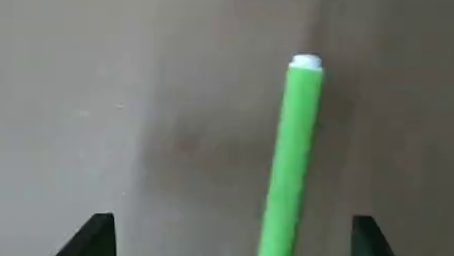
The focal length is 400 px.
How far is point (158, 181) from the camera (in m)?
0.18
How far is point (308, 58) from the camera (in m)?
0.17
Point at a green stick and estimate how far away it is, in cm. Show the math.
Location: (295, 123)
Opposite edges: (268, 192), (301, 197)
Apparent size = sqrt((301 - 268)^2 + (197 - 192)^2) = 33 px
Actual size: about 1.4 cm
Distance = focal length * actual size / apparent size = 400 * 1.4 / 33 = 17.0 cm
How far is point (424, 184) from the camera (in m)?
0.18
